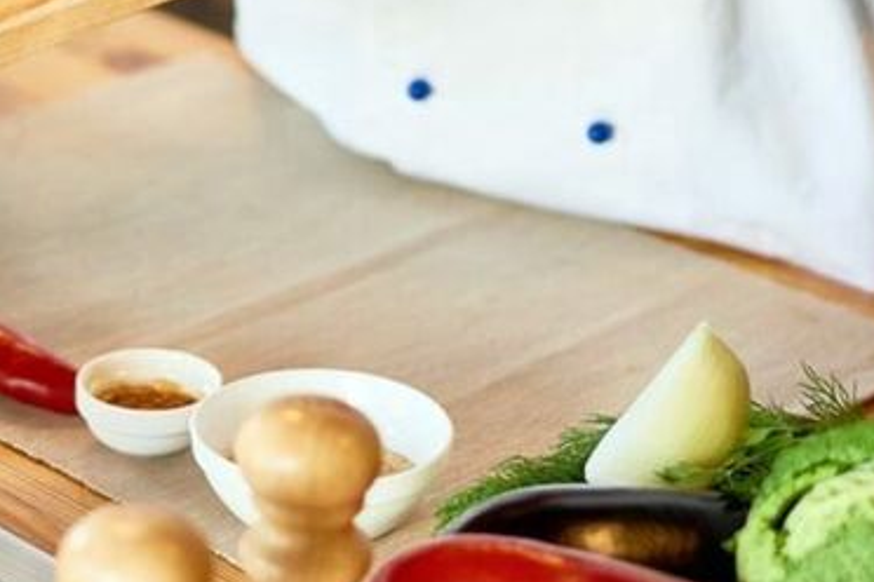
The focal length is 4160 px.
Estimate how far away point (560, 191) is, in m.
2.00
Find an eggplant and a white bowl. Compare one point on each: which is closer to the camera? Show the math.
Eggplant: pixel (623, 526), depth ≈ 145.1 cm
White bowl: pixel (353, 388), depth ≈ 170.9 cm
Depths: 145.1 < 170.9
Answer: eggplant
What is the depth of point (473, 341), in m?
1.86
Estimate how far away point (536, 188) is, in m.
2.00
